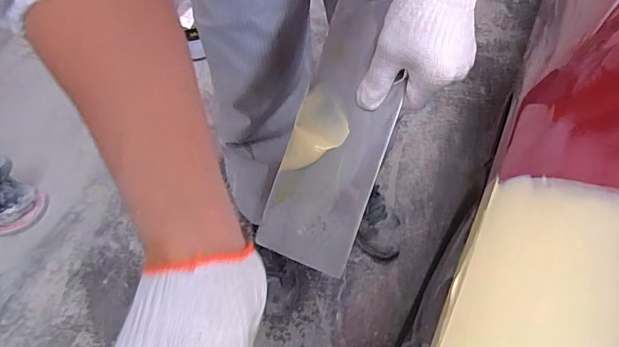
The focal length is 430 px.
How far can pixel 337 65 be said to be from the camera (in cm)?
43.0

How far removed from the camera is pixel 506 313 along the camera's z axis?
0.714 ft

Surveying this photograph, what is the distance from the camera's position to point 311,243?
43.2cm

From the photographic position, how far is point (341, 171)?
0.425 metres

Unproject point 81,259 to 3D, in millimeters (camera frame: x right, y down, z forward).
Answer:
(-520, 194, 1035)

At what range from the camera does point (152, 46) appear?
271mm

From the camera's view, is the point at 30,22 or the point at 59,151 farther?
the point at 59,151

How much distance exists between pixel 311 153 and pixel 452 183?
0.792 m

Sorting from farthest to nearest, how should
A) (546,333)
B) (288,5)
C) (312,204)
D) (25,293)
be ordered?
(25,293) → (288,5) → (312,204) → (546,333)

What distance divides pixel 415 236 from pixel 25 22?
92.0 cm

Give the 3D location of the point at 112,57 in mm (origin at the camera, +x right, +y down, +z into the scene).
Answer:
(-115, -69, 255)

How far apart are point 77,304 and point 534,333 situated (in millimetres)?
1003

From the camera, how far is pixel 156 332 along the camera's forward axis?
0.687ft

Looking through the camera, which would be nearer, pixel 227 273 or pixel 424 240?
pixel 227 273

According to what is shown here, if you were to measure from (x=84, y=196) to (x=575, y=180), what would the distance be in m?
1.182

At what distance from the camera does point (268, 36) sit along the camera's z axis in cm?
55.3

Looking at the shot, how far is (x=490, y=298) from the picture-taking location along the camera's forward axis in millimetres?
227

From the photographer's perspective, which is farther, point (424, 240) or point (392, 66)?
point (424, 240)

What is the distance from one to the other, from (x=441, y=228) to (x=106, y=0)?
37.17 inches

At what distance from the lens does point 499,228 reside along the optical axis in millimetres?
245

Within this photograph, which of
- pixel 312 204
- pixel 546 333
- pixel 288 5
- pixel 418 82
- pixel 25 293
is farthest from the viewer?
pixel 25 293

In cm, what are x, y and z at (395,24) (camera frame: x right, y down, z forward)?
(7.5, -13.0, 35.8)

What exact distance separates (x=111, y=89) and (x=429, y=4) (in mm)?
252
